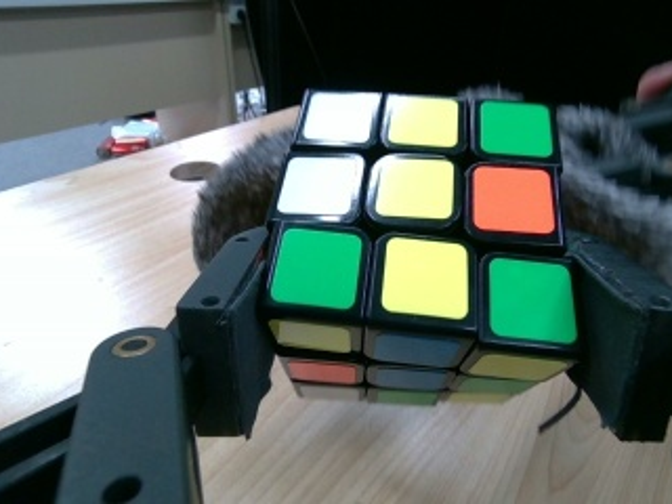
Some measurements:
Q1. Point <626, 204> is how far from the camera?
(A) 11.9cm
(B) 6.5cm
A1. A

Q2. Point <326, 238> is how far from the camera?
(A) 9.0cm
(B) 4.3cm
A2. A

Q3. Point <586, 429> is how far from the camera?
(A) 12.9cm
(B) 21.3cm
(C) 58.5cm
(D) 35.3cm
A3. B

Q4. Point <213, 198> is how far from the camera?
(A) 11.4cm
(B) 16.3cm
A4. B

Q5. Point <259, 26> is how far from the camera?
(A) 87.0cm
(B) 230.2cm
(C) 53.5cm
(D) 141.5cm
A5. D

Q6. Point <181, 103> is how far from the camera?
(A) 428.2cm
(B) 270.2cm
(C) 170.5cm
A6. C

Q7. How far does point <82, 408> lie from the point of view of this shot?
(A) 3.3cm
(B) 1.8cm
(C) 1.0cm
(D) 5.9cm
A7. D

